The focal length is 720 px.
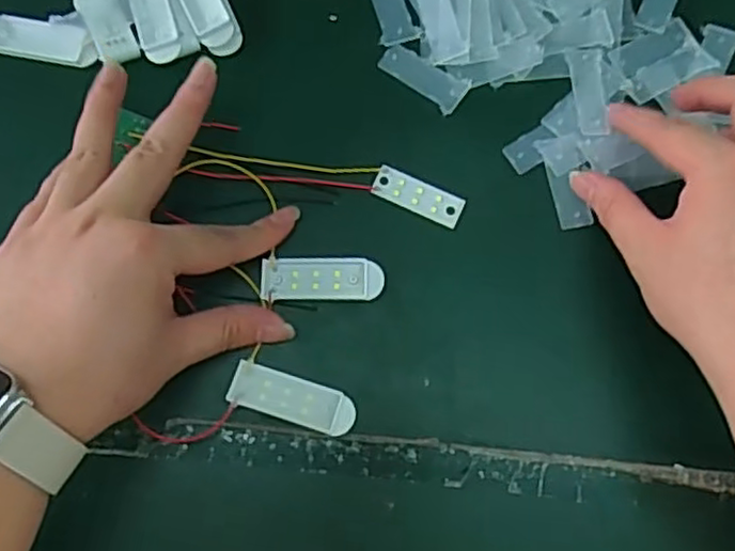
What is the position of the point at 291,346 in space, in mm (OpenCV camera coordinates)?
(-36, 34, 341)

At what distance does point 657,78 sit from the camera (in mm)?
370

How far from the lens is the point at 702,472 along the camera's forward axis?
1.094ft

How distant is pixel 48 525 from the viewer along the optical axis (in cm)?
32.5

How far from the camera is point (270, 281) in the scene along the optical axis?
0.35 m

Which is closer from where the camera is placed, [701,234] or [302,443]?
[701,234]

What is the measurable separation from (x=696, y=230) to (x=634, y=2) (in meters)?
0.16

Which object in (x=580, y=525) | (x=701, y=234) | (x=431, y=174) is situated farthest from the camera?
(x=431, y=174)

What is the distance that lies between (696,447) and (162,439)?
24.7 cm

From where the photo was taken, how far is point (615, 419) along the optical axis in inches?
13.31

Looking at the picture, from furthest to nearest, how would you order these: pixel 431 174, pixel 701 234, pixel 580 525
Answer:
pixel 431 174
pixel 580 525
pixel 701 234

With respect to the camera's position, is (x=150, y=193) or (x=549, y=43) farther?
(x=549, y=43)

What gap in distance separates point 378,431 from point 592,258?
0.14m

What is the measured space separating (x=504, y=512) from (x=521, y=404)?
4.9 cm

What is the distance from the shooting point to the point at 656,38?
378 mm

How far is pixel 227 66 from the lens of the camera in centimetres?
37.6

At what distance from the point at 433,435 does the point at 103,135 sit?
206 millimetres

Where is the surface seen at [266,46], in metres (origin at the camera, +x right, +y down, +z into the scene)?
(-0.054, -0.123, 0.379)

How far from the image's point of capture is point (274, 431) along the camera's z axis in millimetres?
337

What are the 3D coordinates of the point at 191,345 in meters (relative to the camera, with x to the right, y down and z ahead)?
(-0.077, 0.031, 0.315)

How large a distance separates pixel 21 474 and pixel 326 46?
25.1cm

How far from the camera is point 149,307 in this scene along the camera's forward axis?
28.9cm

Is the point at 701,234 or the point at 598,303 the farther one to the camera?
the point at 598,303
